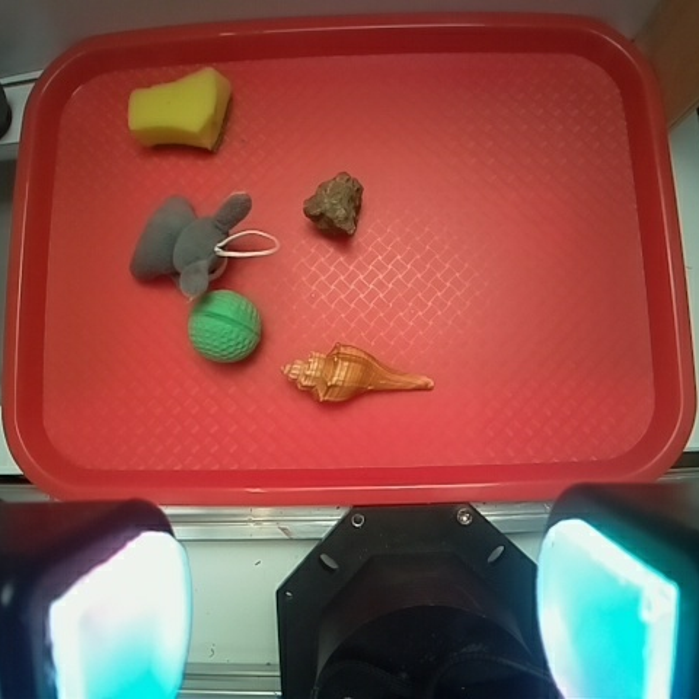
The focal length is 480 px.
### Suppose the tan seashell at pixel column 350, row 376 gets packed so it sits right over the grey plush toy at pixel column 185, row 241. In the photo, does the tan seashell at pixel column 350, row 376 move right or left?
Left.

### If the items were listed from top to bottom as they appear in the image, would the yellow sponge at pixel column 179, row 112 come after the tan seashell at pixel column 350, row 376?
No.

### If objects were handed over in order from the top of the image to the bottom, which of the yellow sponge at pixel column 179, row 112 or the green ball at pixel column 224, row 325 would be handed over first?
The yellow sponge.

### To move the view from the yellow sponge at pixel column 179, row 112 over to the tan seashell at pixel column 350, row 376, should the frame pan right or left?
Right.

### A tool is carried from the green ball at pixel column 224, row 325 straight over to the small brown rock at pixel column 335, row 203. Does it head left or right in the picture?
Right.

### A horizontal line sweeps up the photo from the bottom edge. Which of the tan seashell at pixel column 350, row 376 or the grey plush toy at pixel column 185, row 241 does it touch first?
The tan seashell.

